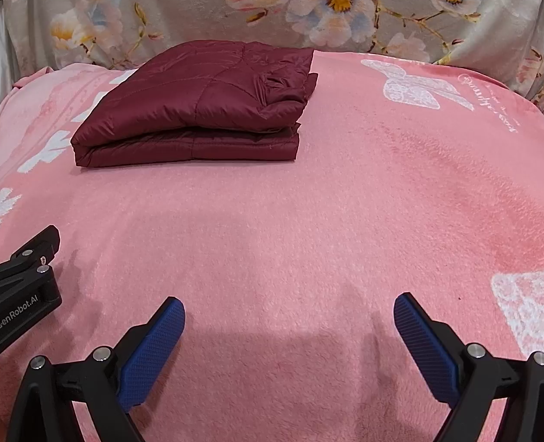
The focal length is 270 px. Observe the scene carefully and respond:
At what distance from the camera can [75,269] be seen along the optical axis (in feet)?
0.500

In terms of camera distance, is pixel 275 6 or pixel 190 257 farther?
pixel 275 6

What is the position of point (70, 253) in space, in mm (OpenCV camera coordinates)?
(-158, 25, 163)

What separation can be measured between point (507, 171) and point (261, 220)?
311 mm

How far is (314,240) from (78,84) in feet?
2.078

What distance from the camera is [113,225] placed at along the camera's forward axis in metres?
0.183

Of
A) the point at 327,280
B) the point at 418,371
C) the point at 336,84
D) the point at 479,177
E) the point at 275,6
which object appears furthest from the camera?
the point at 275,6

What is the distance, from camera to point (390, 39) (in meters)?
0.506

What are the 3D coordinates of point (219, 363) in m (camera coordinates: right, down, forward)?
(-0.026, 0.068, 0.113)

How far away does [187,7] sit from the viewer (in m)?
0.442

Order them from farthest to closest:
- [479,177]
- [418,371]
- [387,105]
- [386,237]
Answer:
[387,105] → [479,177] → [386,237] → [418,371]

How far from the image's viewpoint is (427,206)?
18.8cm

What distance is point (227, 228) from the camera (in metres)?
0.177

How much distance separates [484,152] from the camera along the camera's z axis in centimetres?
26.0

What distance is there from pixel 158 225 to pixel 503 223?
11.29 inches

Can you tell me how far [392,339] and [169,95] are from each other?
259 millimetres

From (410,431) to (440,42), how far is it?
30.67 inches

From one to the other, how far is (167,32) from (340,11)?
0.418 metres

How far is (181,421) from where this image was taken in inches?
3.58

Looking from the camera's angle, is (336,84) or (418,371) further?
(336,84)

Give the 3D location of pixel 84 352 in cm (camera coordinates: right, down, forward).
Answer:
(-10.8, 7.5, 11.1)

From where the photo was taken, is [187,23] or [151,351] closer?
[151,351]

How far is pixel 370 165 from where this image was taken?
0.229 m
